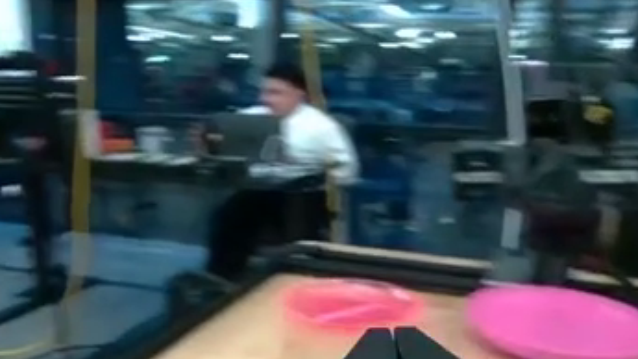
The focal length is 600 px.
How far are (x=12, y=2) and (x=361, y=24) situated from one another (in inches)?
74.26

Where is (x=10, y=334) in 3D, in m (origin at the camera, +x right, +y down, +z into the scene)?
(-1.242, 0.621, 2.370)

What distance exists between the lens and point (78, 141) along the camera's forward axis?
2192mm

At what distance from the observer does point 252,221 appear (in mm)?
2434

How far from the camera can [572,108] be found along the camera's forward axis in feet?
1.86

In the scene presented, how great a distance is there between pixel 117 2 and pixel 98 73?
42.6cm

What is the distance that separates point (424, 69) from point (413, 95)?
15.2cm

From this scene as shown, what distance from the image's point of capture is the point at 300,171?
2204 millimetres

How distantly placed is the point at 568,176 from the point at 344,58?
9.941ft

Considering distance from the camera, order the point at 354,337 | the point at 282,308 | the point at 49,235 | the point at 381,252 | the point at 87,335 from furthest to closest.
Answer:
the point at 49,235
the point at 87,335
the point at 381,252
the point at 282,308
the point at 354,337

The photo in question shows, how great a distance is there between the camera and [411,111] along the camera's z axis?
3442 millimetres

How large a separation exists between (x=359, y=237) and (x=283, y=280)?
281.9 cm

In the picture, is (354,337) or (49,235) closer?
(354,337)

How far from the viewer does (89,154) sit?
223.0 cm

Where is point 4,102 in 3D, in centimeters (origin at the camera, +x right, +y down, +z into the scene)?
(-105.6, -25.4, 206.6)

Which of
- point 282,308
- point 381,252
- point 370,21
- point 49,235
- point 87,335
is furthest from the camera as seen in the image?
point 370,21

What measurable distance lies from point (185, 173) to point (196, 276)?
1.49 m

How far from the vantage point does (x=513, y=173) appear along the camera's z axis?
1.896 ft

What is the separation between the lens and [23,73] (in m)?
2.06

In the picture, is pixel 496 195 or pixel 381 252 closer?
pixel 496 195

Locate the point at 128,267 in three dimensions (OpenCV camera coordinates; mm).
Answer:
(-1024, 476, 3211)

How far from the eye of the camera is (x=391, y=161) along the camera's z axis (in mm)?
3491

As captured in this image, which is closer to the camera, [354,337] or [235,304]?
[354,337]
